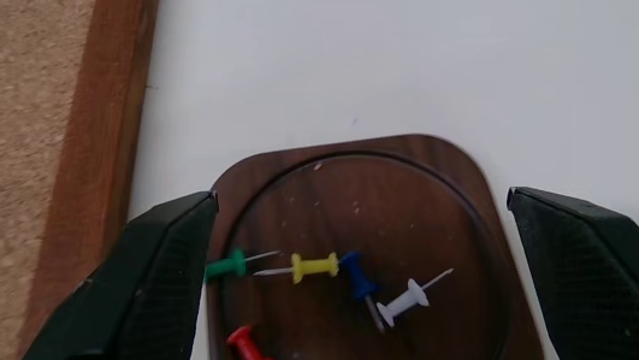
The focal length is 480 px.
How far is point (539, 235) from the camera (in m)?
0.094
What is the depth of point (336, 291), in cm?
13.6
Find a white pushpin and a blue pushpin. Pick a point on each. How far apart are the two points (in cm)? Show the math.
White pushpin: at (412, 297), depth ≈ 13.6 cm
Blue pushpin: at (364, 285), depth ≈ 13.6 cm
Gap in the image plane ≈ 1.4 cm
Depth gap = 13.6 - 13.6 = 0.0 cm
Straight-line distance = √(gap in the image plane² + depth gap²) = √(1.4² + 0.0²) = 1.4 cm
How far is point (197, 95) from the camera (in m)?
0.170
